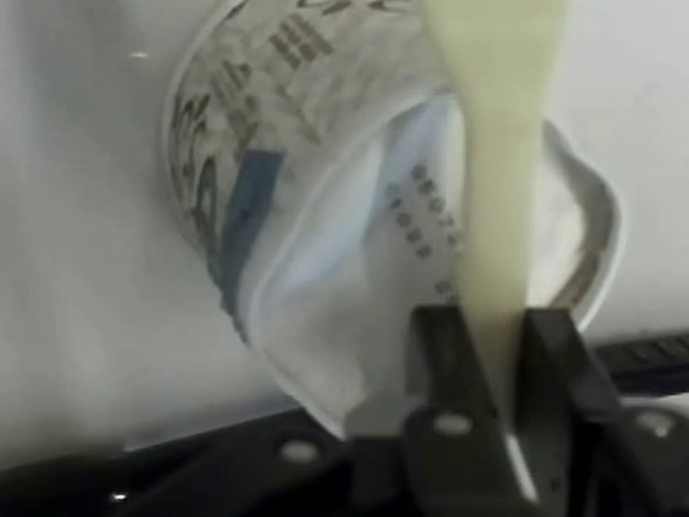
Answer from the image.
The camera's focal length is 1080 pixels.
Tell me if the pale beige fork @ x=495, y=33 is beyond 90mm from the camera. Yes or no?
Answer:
yes
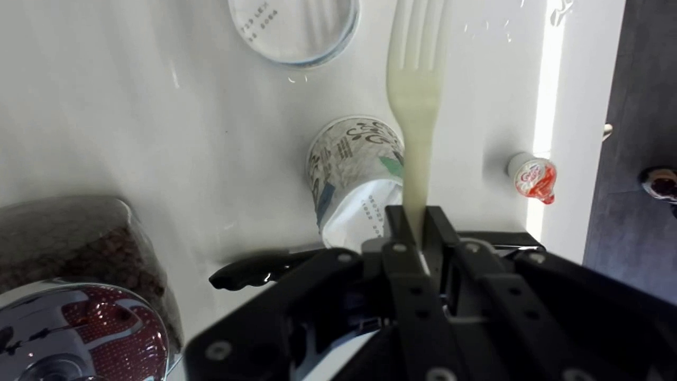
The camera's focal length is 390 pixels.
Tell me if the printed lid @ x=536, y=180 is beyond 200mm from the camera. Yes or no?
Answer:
yes
